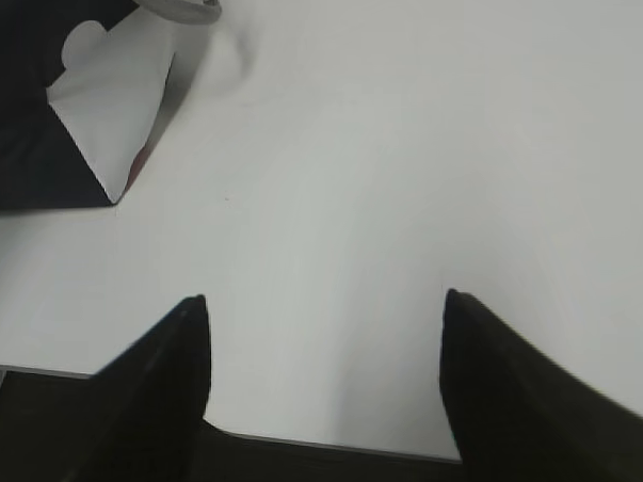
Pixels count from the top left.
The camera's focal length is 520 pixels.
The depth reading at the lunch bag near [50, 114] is 36.0 cm.
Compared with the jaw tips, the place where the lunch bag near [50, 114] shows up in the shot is higher.
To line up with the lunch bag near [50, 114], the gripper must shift left.
